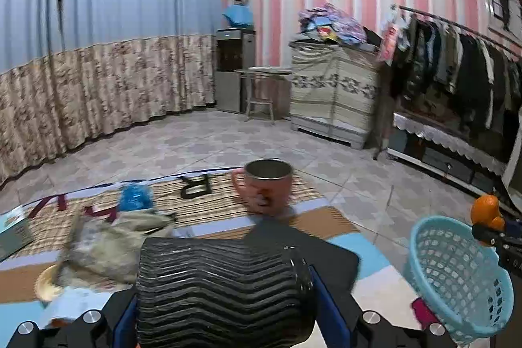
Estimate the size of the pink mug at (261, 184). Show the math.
Physical span: about 9.5 cm
Endpoints: (258, 215), (264, 158)
Span in the image = sqrt((264 - 258)^2 + (215 - 158)^2) = 57 px
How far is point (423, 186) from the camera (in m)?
1.43
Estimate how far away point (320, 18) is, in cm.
157.9
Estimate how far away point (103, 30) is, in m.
1.66
